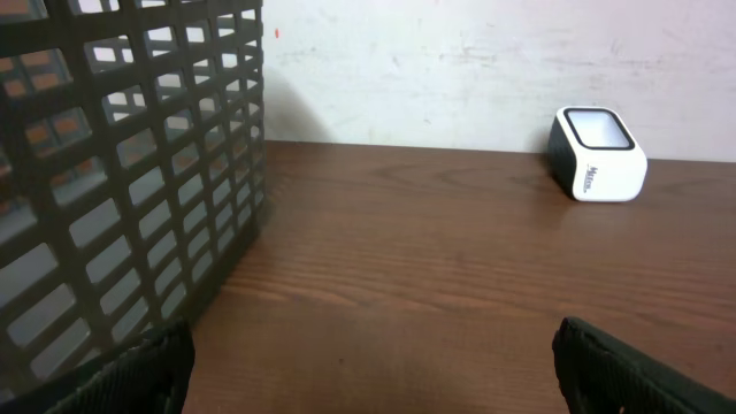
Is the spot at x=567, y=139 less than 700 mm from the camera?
Yes
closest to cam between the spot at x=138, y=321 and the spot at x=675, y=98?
spot at x=138, y=321
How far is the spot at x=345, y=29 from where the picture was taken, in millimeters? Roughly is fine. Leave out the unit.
540
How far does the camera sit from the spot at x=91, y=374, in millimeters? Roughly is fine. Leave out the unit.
65
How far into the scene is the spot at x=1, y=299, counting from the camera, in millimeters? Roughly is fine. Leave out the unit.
140
